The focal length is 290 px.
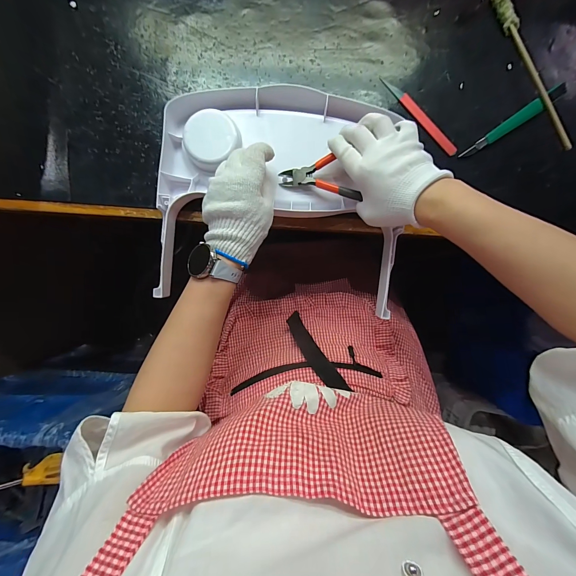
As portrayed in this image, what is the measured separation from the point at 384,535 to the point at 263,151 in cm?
35.4

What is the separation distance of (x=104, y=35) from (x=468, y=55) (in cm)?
51.4

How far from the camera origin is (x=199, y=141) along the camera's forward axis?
0.375 m

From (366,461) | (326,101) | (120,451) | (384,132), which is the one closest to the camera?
(366,461)

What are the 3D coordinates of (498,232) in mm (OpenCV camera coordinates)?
(200, -53, 273)

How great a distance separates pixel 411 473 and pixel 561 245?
0.231 m

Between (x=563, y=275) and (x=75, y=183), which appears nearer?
(x=563, y=275)

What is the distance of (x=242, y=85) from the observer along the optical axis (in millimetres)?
408

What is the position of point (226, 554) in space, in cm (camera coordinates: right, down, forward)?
(-3.7, 16.0, 17.2)

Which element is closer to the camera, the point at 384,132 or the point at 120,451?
the point at 120,451

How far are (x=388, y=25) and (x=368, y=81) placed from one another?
0.081 meters

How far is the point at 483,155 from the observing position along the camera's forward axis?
1.350 feet

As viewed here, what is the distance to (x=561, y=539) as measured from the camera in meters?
0.163

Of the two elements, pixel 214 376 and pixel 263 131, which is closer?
pixel 263 131

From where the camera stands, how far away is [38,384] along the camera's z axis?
81.6cm

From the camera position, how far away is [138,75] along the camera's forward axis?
1.340 ft

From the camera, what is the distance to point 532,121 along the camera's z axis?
400mm

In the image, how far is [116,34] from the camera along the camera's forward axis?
15.91 inches

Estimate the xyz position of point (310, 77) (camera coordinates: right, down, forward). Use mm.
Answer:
(32, -299, 408)

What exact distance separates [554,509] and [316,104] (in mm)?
451

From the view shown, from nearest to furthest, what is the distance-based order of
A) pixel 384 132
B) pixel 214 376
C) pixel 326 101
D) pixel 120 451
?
pixel 120 451
pixel 384 132
pixel 326 101
pixel 214 376

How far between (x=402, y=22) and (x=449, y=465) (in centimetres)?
54.4

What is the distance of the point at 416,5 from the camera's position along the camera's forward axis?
40.6 centimetres
